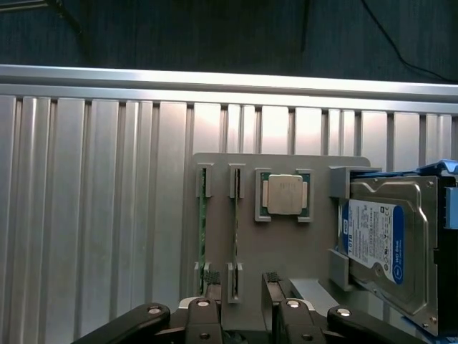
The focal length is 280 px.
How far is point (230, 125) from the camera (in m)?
0.331
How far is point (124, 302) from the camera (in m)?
0.319
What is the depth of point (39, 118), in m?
0.325
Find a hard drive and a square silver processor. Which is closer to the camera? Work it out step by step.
Hard drive: pixel (395, 239), depth ≈ 21.2 cm
Square silver processor: pixel (285, 193), depth ≈ 30.7 cm
Depths: 21.2 < 30.7
Closer to the camera: hard drive
